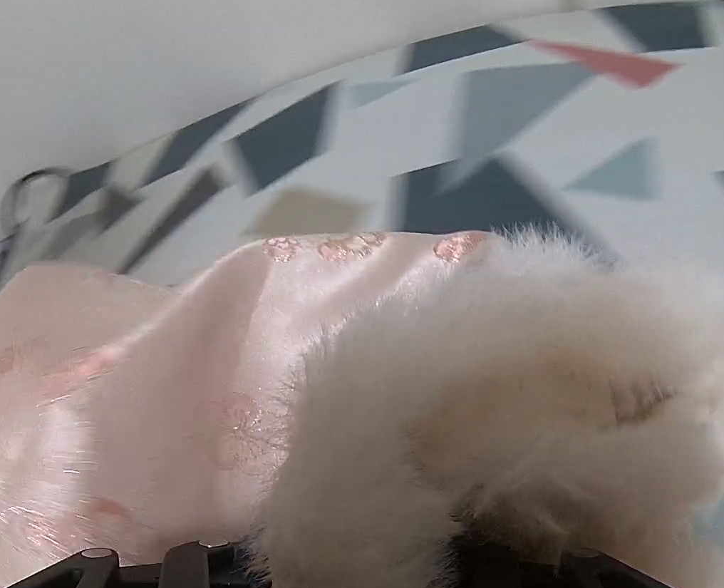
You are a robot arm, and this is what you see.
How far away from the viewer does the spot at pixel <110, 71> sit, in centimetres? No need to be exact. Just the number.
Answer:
51
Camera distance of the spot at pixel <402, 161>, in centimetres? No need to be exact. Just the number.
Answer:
32
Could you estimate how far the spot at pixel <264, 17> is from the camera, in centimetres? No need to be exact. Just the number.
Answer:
47
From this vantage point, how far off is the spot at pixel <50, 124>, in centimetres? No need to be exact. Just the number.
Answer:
56
